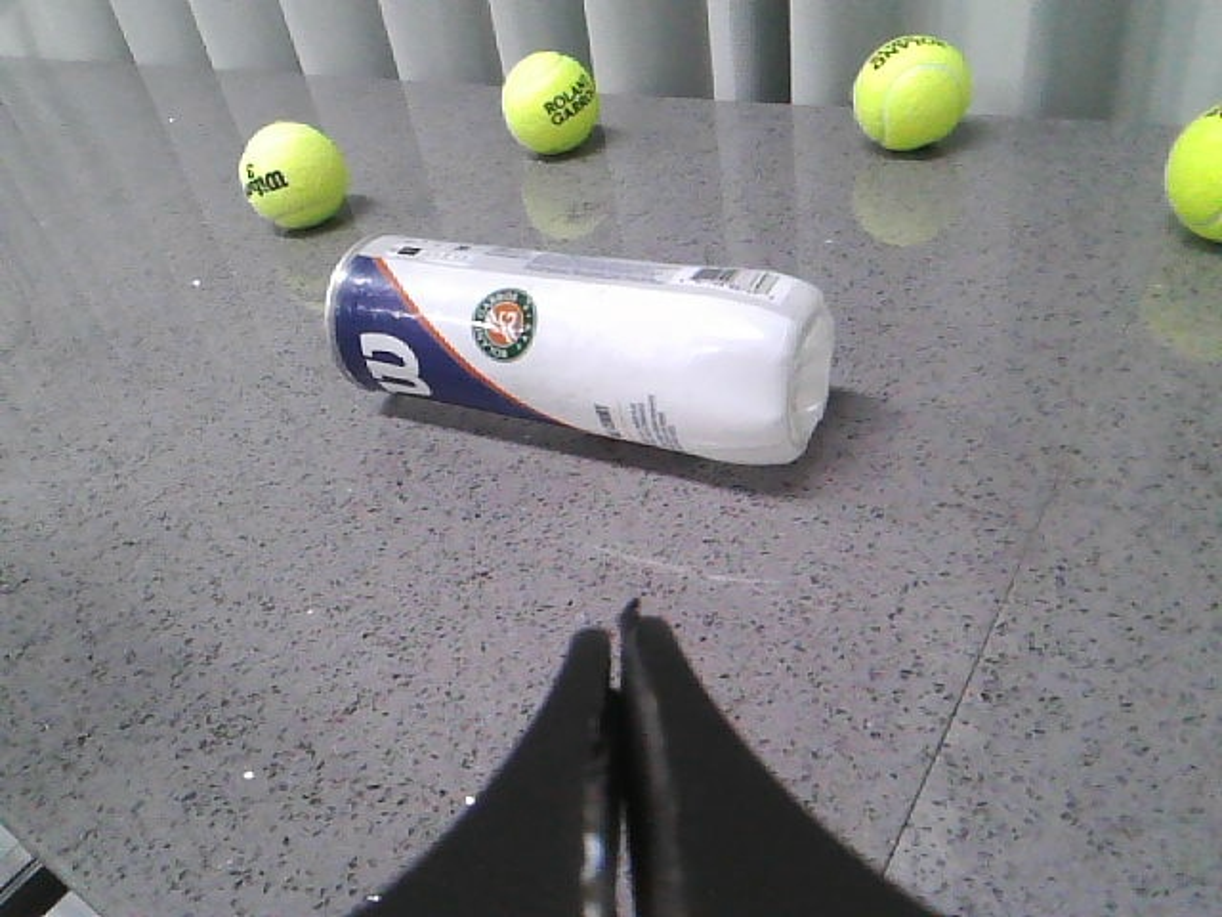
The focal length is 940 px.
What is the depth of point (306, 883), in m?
0.256
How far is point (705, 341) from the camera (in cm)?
32.7
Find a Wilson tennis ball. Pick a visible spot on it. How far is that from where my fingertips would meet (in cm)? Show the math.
Where the fingertips would meet: pixel (628, 694), depth ≈ 11.7 cm
Wilson tennis ball: pixel (548, 96), depth ≈ 63.5 cm
Forward = object depth − fingertip depth = 63.5 − 11.7 = 51.8 cm
Right of the fingertips ≈ -4.0 cm
Down from the fingertips ≈ -26.0 cm
Distance = √(forward² + right² + down²) = √(51.8² + (-4.0)² + (-26.0)²) = 58.1 cm
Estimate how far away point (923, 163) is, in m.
0.572
